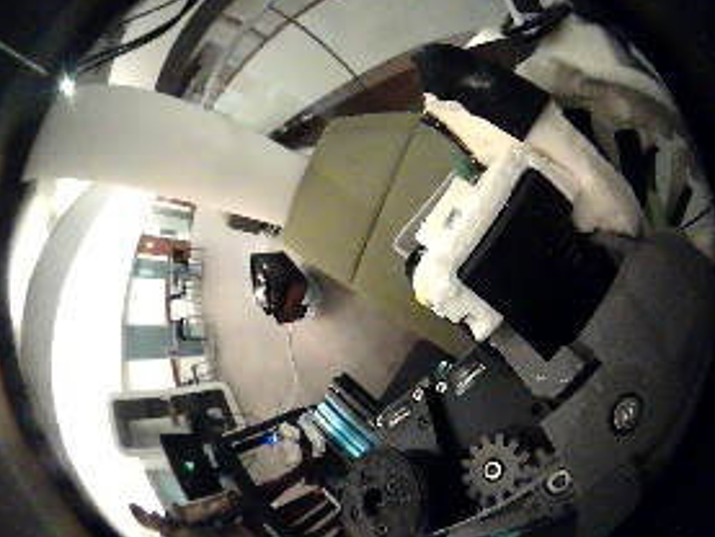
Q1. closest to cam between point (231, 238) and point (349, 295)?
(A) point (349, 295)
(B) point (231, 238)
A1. A

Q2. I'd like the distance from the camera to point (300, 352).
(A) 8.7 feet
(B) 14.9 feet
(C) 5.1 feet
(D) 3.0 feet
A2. C

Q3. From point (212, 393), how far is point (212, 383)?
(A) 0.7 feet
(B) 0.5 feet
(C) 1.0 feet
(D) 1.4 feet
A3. A

